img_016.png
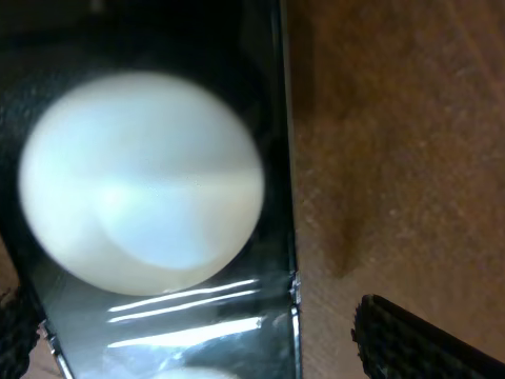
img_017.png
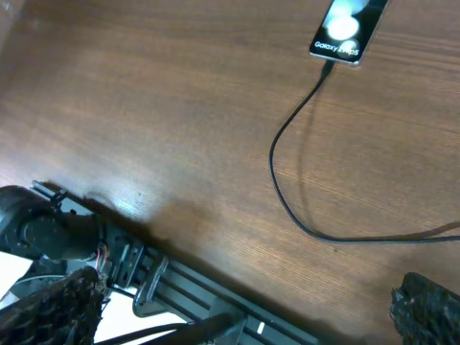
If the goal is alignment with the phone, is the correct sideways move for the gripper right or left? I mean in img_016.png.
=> left
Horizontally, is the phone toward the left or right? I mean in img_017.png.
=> right
